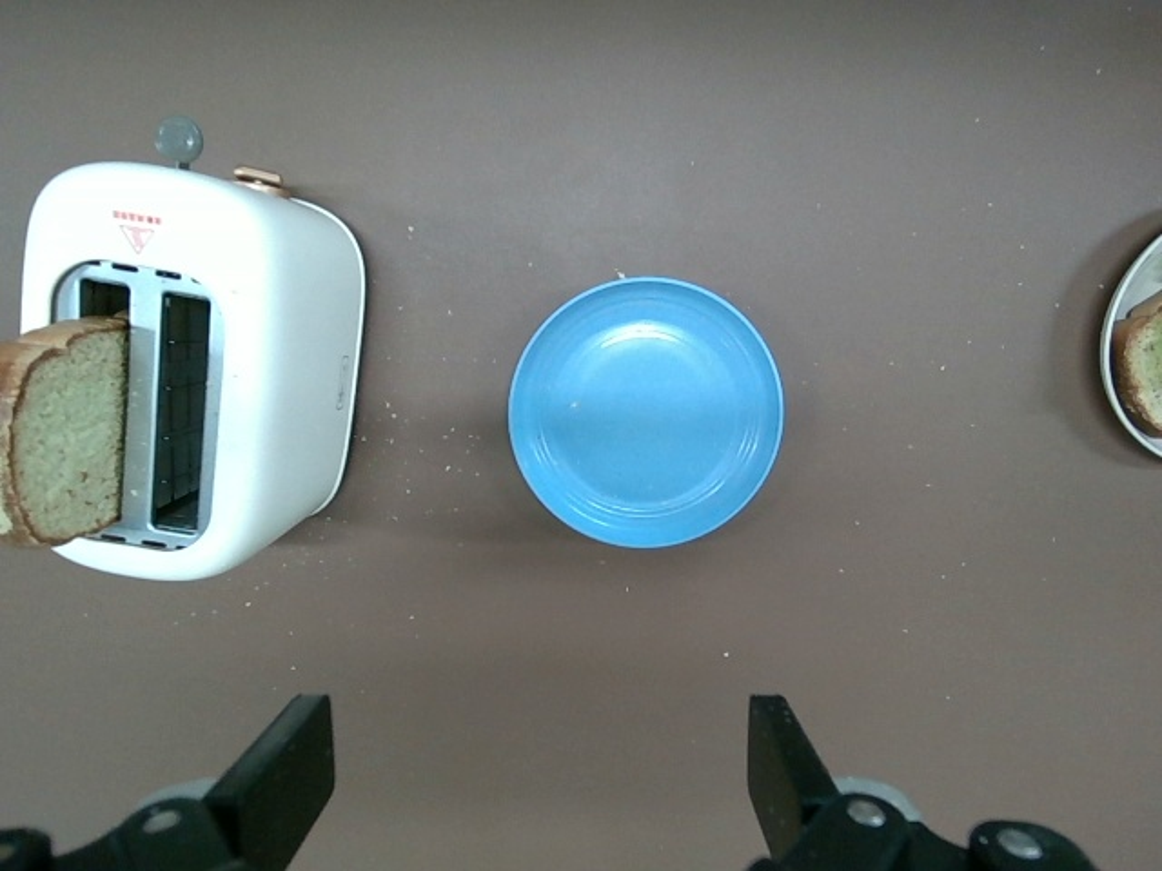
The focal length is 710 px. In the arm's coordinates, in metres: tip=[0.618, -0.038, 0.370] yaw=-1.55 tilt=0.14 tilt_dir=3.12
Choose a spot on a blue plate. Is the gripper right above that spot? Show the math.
Blue plate: at (647, 391)
Going straight down, the gripper lands at: (575, 416)
Error right in the image ≈ 0.053 m
Error up in the image ≈ 0.018 m
Image right, in the arm's axes = (cos(yaw), sin(yaw)) = (cos(-1.55), sin(-1.55)) = (0.021, -1.000)
Image up, in the arm's axes = (-sin(yaw), cos(yaw)) = (1.000, 0.021)
Move = error right * image right + error up * image up = 0.053 * (0.021, -1.000) + 0.018 * (1.000, 0.021) = (0.019, -0.053) m
Target = tip + move = (0.618, -0.038) + (0.019, -0.053) = (0.637, -0.091) m
Distance to move = sqrt(0.019^2 + (-0.053)^2) = 0.056 m
Lined up (within 0.02 m)? 0.056 >= 0.02, so no
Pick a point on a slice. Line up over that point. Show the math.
Slice: at (66, 371)
Going straight down, the gripper lands at: (575, 416)
Error right in the image ≈ -0.231 m
Error up in the image ≈ 0.063 m
Image right, in the arm's axes = (cos(yaw), sin(yaw)) = (cos(-1.55), sin(-1.55)) = (0.021, -1.000)
Image up, in the arm's axes = (-sin(yaw), cos(yaw)) = (1.000, 0.021)
Move = error right * image right + error up * image up = -0.231 * (0.021, -1.000) + 0.063 * (1.000, 0.021) = (0.058, 0.232) m
Target = tip + move = (0.618, -0.038) + (0.058, 0.232) = (0.676, 0.194) m
Distance to move = sqrt(0.058^2 + 0.232^2) = 0.239 m
Lined up before moving (within 0.02 m)? 0.239 >= 0.02, so no
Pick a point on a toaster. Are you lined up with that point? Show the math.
Toaster: at (236, 276)
Going straight down, the gripper lands at: (575, 416)
Error right in the image ≈ -0.165 m
Error up in the image ≈ 0.104 m
Image right, in the arm's axes = (cos(yaw), sin(yaw)) = (cos(-1.55), sin(-1.55)) = (0.021, -1.000)
Image up, in the arm's axes = (-sin(yaw), cos(yaw)) = (1.000, 0.021)
Move = error right * image right + error up * image up = -0.165 * (0.021, -1.000) + 0.104 * (1.000, 0.021) = (0.101, 0.167) m
Target = tip + move = (0.618, -0.038) + (0.101, 0.167) = (0.719, 0.129) m
Distance to move = sqrt(0.101^2 + 0.167^2) = 0.195 m
Lined up (within 0.02 m)? 0.195 >= 0.02, so no
